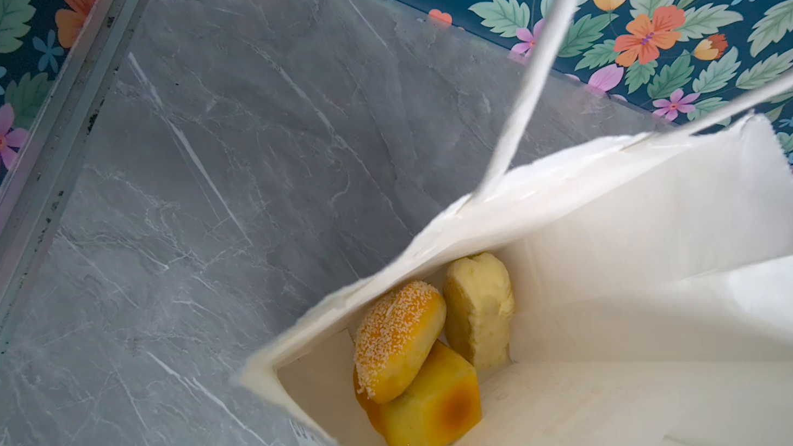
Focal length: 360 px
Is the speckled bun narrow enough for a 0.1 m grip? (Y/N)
Y.
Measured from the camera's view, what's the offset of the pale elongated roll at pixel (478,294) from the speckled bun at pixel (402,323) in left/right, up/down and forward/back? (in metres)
0.057 to the right, 0.016 up, 0.032 forward
